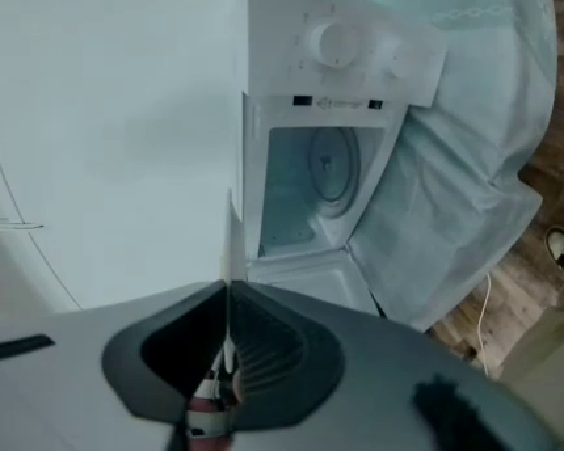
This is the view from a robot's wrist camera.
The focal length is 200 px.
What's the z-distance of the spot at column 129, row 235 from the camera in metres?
0.712 metres

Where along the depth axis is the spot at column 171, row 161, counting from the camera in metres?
0.581 metres

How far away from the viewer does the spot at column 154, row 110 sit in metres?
0.459 metres

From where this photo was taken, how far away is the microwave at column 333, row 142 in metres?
0.378 metres

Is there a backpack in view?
No, there is no backpack in view.

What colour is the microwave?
White

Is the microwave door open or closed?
Open

